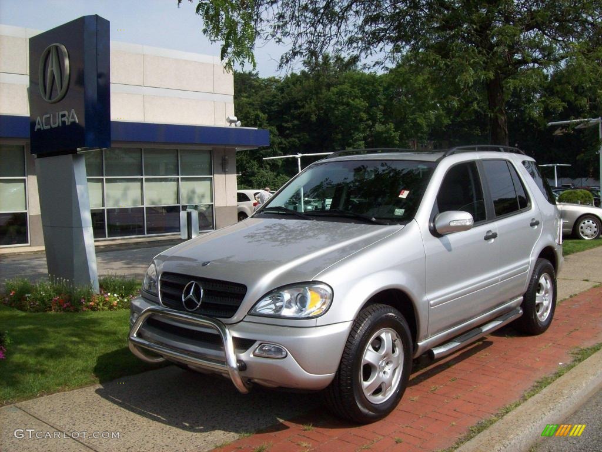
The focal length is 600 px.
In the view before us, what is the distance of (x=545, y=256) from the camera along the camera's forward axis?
22.1ft

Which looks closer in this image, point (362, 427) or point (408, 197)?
point (362, 427)

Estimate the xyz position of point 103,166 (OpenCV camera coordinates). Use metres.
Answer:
(-6.46, -1.93, 19.45)

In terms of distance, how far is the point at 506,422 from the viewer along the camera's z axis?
409 centimetres

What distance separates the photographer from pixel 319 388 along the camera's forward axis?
3807 mm

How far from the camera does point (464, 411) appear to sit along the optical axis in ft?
14.3

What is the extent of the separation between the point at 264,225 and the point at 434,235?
4.59 ft

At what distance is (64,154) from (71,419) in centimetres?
532

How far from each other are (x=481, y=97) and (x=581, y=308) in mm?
7041

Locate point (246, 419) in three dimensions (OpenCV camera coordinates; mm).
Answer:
(-386, 1370, 4223)

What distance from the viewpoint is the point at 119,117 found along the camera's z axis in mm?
19375

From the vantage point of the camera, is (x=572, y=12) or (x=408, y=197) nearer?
(x=408, y=197)

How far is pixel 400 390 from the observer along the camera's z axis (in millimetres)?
4316

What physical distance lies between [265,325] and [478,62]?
27.1 feet

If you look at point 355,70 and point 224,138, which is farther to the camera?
point 224,138

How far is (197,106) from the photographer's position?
21516mm

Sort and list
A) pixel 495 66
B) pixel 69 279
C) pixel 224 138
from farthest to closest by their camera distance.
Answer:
pixel 224 138, pixel 495 66, pixel 69 279

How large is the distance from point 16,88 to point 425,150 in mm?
15623

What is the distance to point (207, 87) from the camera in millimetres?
21766

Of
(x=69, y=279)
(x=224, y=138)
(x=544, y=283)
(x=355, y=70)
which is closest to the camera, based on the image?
(x=544, y=283)

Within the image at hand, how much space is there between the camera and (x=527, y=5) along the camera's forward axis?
11672 millimetres

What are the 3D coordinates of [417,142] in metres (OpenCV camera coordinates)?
(12.98, -9.37, 66.56)

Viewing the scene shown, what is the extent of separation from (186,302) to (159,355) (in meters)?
0.62
